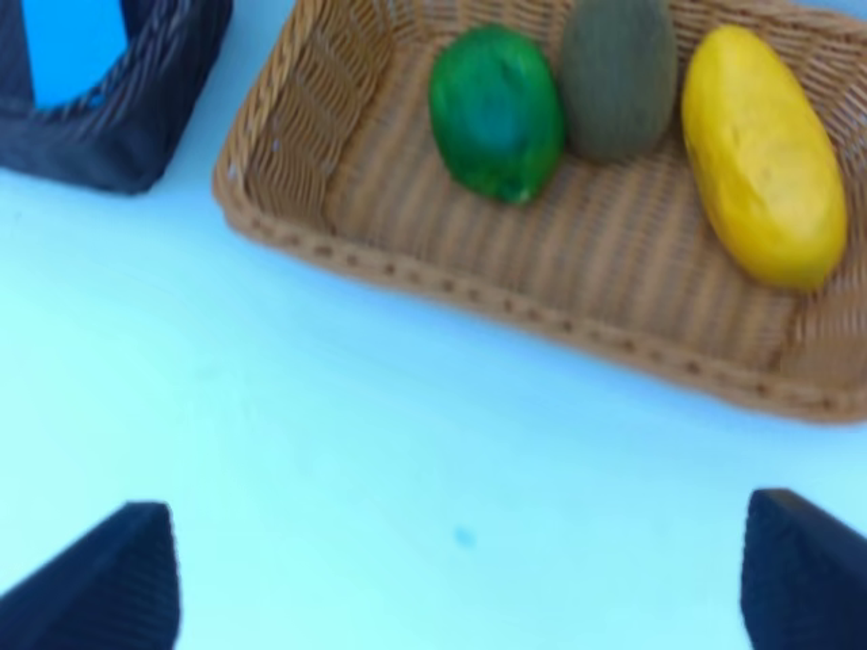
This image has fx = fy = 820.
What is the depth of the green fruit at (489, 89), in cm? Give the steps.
Actual span ≈ 8.7 cm
Edge pixels: (476, 29), (515, 202)
Span in pixels = √((515 − 476)² + (202 − 29)²) = 177 px
Distance from the camera = focal length × actual span / span in pixels = 820 × 8.7 / 177 = 40.3 cm
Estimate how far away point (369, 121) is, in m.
0.457
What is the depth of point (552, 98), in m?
0.401
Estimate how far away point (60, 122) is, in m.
0.367
